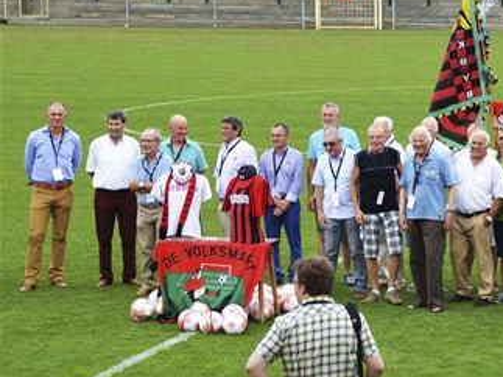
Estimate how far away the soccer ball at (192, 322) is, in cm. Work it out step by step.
Edges: (177, 320), (201, 320)
Real span ≈ 24.0 cm
Span in the image = 201 - 177 = 24 px
Focal length ≈ 1530 px
Depth = focal length * real span / span in the image = 1530 * 24.0 / 24 = 1530.0 cm
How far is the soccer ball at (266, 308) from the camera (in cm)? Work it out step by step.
Edges: (248, 308), (275, 308)
Real span ≈ 28.0 cm
Span in the image = 275 - 248 = 27 px
Depth = focal length * real span / span in the image = 1530 * 28.0 / 27 = 1586.7 cm
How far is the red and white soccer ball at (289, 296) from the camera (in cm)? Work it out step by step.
Edges: (287, 283), (287, 312)
Real span ≈ 29.7 cm
Span in the image = 312 - 283 = 29 px
Depth = focal length * real span / span in the image = 1530 * 29.7 / 29 = 1566.9 cm
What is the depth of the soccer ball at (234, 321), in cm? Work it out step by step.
Edges: (234, 304), (234, 334)
Real span ≈ 30.9 cm
Span in the image = 334 - 304 = 30 px
Depth = focal length * real span / span in the image = 1530 * 30.9 / 30 = 1575.9 cm
